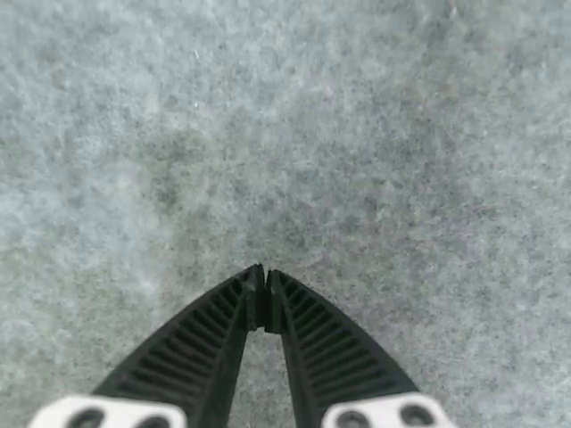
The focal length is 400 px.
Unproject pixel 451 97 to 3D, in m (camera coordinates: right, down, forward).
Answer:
(0.056, -0.037, 0.134)

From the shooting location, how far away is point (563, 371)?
0.497ft

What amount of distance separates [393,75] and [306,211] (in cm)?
5.2

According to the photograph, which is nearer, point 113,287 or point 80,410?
point 80,410

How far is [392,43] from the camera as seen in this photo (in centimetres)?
12.9

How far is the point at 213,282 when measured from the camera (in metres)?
0.131

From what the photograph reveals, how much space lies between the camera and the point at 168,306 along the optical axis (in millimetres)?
131

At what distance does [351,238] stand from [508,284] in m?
0.060

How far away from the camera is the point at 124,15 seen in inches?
4.68

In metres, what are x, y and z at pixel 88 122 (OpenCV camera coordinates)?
(-0.057, -0.026, 0.121)

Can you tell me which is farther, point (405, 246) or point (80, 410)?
point (405, 246)

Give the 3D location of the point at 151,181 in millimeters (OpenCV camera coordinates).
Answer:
(-40, -9, 125)

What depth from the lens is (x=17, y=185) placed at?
12.1cm

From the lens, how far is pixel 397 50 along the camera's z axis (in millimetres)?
129

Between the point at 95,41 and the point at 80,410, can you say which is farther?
the point at 95,41

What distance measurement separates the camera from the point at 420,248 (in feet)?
0.455

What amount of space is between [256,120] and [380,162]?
43 millimetres

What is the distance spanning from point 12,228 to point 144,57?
65 mm

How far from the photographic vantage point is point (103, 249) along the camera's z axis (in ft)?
0.414

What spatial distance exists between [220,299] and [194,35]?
0.078 meters

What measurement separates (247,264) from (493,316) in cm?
9.0
